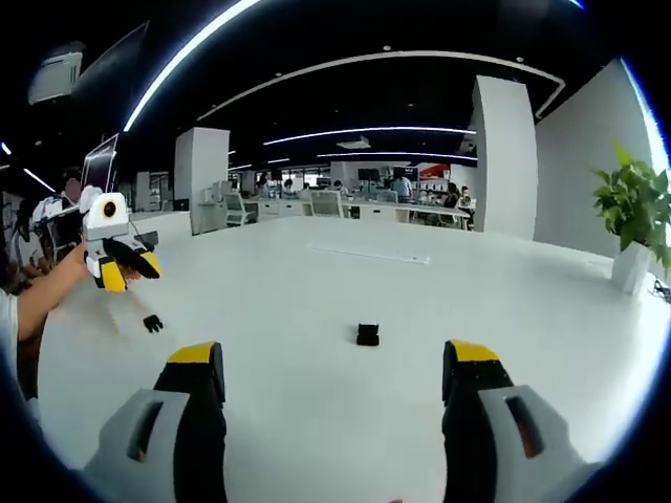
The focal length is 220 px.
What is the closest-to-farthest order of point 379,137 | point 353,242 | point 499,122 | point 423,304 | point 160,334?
point 160,334 < point 423,304 < point 353,242 < point 499,122 < point 379,137

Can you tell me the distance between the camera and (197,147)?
3.804m

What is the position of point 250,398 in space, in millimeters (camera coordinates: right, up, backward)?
(-60, -106, -124)

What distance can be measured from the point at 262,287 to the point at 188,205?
4961 millimetres

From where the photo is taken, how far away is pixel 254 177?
203.26 inches

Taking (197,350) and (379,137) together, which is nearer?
(197,350)

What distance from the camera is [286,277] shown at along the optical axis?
371 millimetres

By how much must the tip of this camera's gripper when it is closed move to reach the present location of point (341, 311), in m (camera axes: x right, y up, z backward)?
(-0.003, -0.019, -0.136)

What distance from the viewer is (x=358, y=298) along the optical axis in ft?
1.001

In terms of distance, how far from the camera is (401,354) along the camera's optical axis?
0.183m

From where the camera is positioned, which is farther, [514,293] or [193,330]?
[514,293]

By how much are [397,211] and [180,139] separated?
5149 mm

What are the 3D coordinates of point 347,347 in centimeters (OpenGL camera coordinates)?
(1.3, -9.1, -19.6)

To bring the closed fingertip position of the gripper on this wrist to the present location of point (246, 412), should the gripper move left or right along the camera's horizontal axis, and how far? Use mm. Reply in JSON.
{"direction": "left", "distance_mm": 70}

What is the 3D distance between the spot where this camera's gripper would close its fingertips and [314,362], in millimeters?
68

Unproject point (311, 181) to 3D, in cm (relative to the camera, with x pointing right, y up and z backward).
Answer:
(-51.9, 161.2, -496.6)

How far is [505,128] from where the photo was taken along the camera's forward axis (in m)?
1.809

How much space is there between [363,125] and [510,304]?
4.944 m

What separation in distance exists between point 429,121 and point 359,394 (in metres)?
4.761

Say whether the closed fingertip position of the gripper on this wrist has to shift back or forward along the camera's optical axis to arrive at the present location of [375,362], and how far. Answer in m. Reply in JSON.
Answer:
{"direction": "forward", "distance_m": 0.046}

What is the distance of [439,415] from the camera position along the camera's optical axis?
0.109m

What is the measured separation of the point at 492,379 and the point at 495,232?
9.493 feet

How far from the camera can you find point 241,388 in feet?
0.436

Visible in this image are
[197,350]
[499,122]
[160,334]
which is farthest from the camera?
[499,122]

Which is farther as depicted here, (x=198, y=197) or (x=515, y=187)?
(x=198, y=197)

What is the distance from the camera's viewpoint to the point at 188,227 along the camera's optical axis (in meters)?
1.840

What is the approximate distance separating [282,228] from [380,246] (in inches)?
16.19
